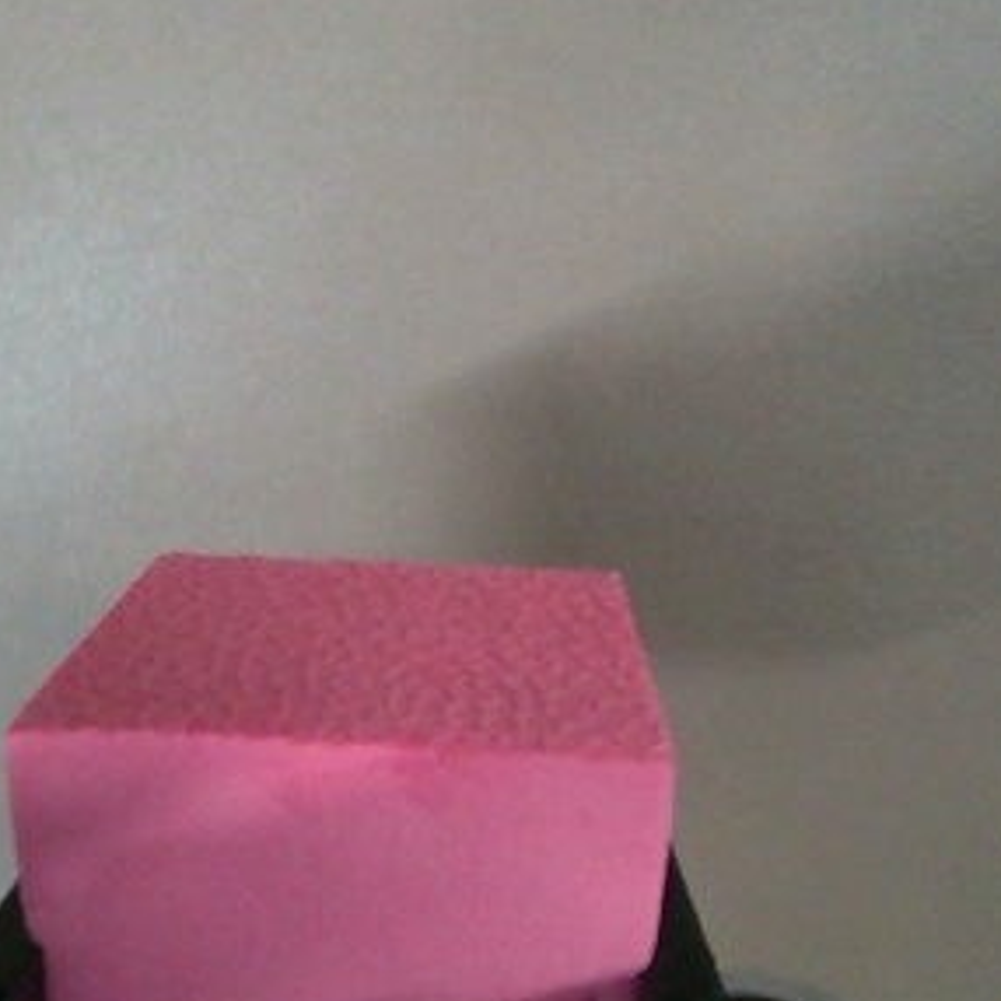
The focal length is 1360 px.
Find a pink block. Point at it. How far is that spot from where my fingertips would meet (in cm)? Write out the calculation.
Where the fingertips would meet: pixel (359, 937), depth ~ 16.4 cm
Pink block: pixel (344, 810), depth ~ 12.2 cm
Forward = object depth - fingertip depth = 12.2 - 16.4 = -4.2 cm
Right of the fingertips ~ 0.1 cm
Down from the fingertips ~ -2.8 cm
Total distance = sqrt(forward**2 + right**2 + down**2) = sqrt((-4.2)**2 + 0.1**2 + (-2.8)**2) = 5.0 cm
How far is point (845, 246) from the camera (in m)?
0.245
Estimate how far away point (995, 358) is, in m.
0.248
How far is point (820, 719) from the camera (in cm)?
26.3
